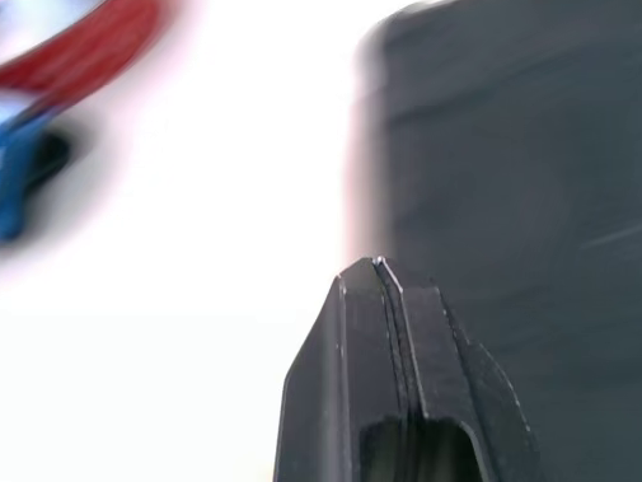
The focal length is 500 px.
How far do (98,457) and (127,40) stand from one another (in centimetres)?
30.3

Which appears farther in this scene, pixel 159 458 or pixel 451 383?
pixel 159 458

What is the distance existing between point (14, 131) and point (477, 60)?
0.257 metres

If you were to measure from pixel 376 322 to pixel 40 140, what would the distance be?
0.299 metres

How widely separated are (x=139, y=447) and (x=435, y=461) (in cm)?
16.9

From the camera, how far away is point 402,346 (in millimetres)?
67

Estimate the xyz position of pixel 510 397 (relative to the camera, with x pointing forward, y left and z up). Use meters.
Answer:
(0.063, -0.024, -0.020)

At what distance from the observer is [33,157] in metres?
0.299

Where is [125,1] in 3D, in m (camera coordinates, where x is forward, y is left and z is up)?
(0.372, 0.143, 0.175)

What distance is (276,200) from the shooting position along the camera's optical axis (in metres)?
0.249

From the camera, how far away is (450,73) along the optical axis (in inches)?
9.82

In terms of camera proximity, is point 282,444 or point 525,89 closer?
point 282,444

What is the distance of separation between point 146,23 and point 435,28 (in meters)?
0.232

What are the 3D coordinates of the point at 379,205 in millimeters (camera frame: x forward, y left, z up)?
(228, -27, 16)

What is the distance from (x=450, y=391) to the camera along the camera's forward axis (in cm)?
6.1

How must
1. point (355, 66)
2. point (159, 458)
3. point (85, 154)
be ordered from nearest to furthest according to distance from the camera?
1. point (159, 458)
2. point (355, 66)
3. point (85, 154)

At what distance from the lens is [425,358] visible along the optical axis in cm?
6.5

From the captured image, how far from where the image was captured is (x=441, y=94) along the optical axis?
0.795ft

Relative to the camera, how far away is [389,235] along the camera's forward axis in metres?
0.201

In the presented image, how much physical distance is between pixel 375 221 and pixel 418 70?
0.294ft

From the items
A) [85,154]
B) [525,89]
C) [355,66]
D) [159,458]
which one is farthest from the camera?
[85,154]

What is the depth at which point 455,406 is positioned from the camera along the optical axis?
0.060m

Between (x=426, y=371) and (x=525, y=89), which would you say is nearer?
(x=426, y=371)
